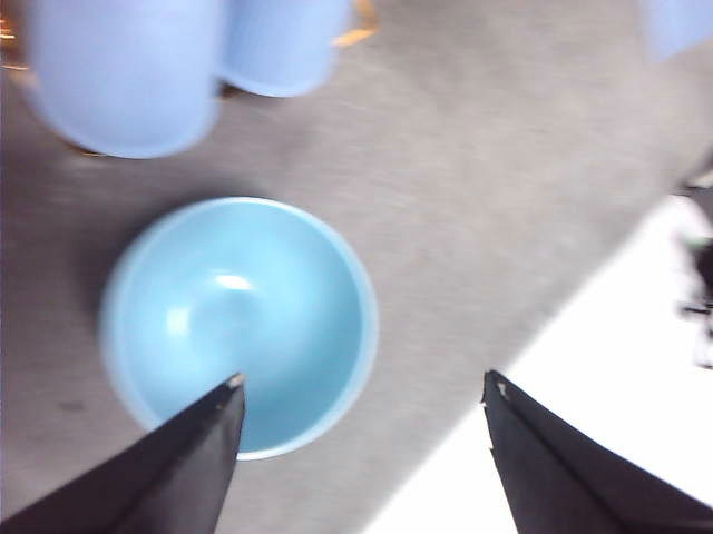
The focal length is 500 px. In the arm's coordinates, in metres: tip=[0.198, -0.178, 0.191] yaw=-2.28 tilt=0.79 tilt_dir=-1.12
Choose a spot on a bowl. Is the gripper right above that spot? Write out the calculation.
Bowl: pixel (240, 323)
Spot straight below the gripper: (259, 422)
Offset right in the image ≈ -0.011 m
Offset up in the image ≈ 0.054 m
Image right, in the arm's axes = (cos(yaw), sin(yaw)) = (cos(-2.28), sin(-2.28)) = (-0.651, -0.759)
Image up, in the arm's axes = (-sin(yaw), cos(yaw)) = (0.759, -0.651)
Move = offset right * image right + offset up * image up = -0.011 * (-0.651, -0.759) + 0.054 * (0.759, -0.651) = (0.048, -0.027) m
Target = tip + move = (0.198, -0.178) + (0.048, -0.027) = (0.246, -0.205) m
Length of the move = sqrt(0.048^2 + (-0.027)^2) = 0.055 m
Lined up (within 0.02 m)? 0.055 >= 0.02, so no
